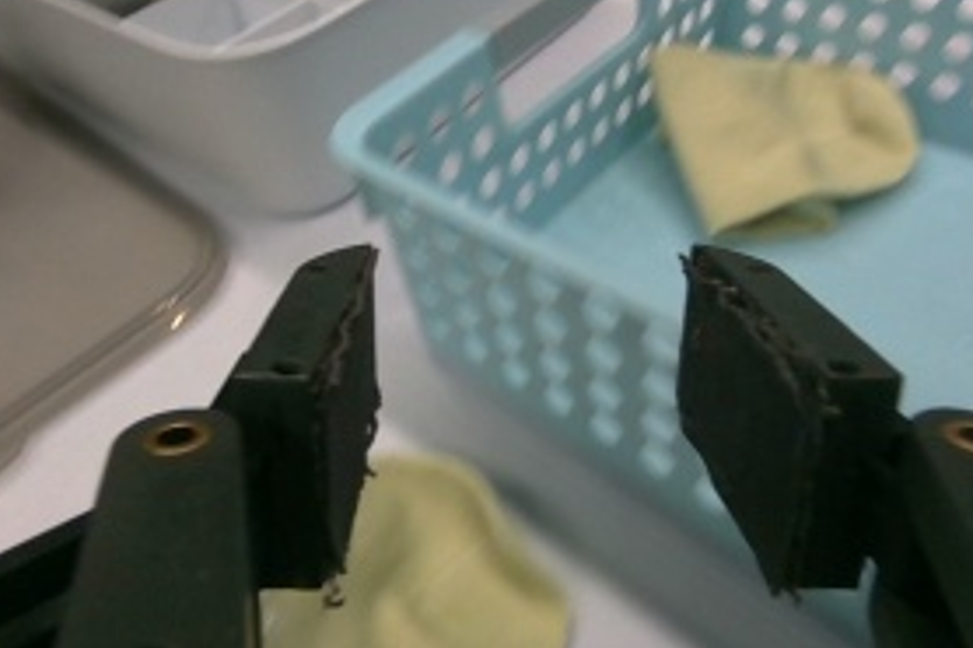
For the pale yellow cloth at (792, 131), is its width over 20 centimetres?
no
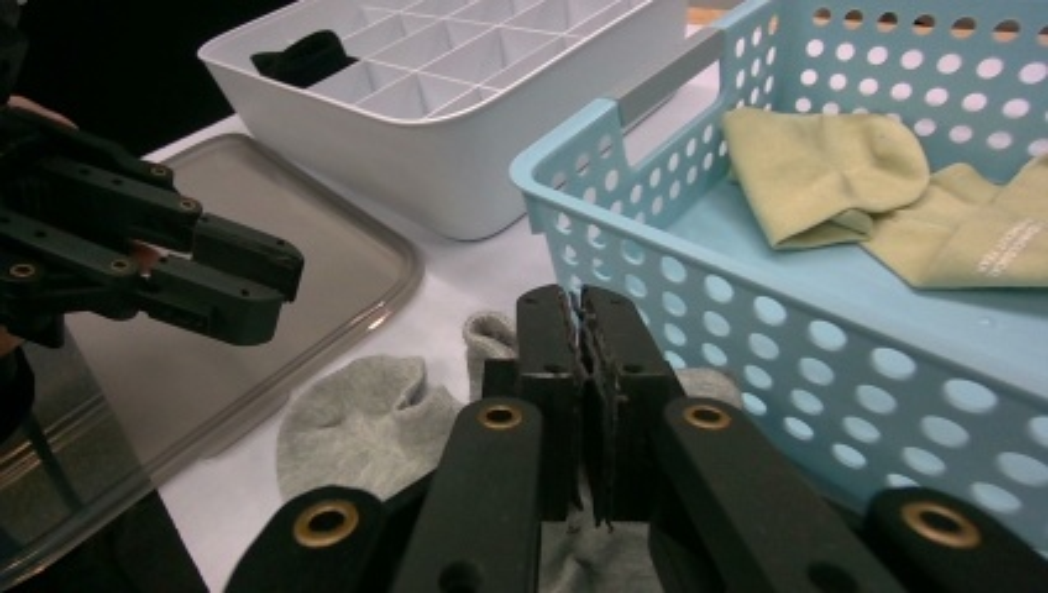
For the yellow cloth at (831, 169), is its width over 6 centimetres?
yes
